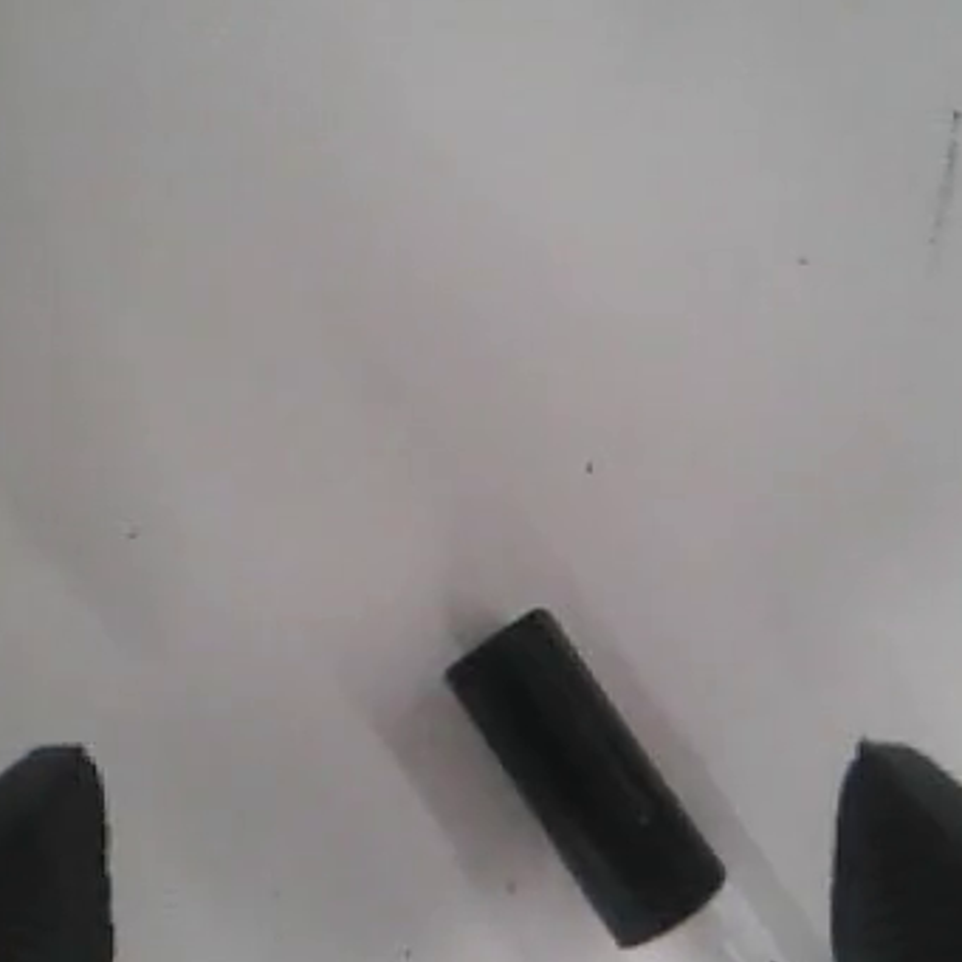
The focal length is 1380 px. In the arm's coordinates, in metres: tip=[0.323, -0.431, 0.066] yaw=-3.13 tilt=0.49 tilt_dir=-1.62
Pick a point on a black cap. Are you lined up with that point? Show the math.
Black cap: at (641, 861)
Going straight down, the gripper lands at: (449, 789)
Offset right in the picture ≈ 0.020 m
Offset up in the picture ≈ -0.006 m
Picture right, in the arm's axes = (cos(yaw), sin(yaw)) = (cos(-3.13), sin(-3.13)) = (-1.000, -0.012)
Picture up, in the arm's axes = (-sin(yaw), cos(yaw)) = (0.012, -1.000)
Move = offset right × picture right + offset up × picture up = 0.020 × (-1.000, -0.012) + (-0.006) × (0.012, -1.000) = (-0.020, 0.006) m
Goal = tip + move = (0.323, -0.431) + (-0.020, 0.006) = (0.303, -0.425) m
Distance to move = √((-0.020)² + 0.006²) = 0.021 m
Lined up (within 0.02 m)? 0.021 ≥ 0.02, so no
